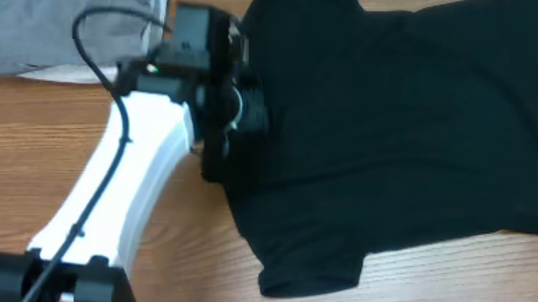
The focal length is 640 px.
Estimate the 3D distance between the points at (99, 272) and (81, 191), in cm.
8.0
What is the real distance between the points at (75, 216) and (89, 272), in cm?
5.4
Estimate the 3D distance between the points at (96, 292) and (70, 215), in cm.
7.6
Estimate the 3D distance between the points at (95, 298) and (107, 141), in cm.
14.7
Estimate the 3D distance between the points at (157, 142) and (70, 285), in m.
0.130
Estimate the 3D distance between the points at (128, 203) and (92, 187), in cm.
3.1
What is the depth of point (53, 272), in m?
0.433
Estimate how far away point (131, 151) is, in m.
0.505
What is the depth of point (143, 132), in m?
0.521
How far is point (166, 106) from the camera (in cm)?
54.3
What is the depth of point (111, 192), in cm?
47.5
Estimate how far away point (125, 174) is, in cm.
48.9
